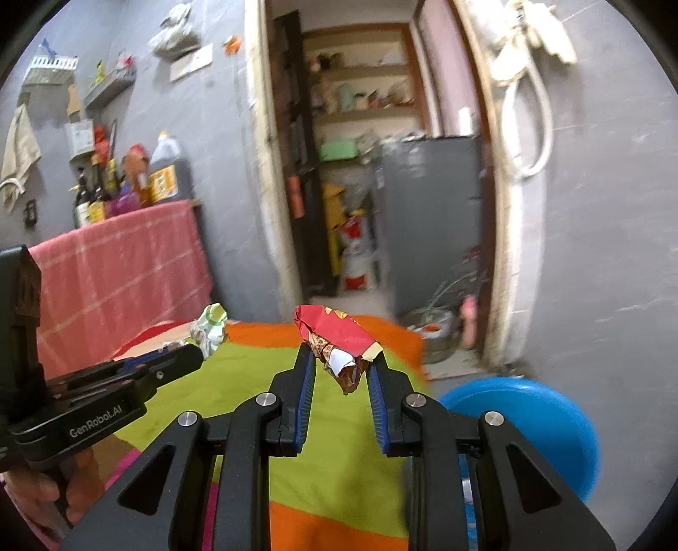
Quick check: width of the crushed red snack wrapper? about 2.3cm
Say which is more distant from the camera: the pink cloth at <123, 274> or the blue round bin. the pink cloth
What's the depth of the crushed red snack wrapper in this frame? about 11.5cm
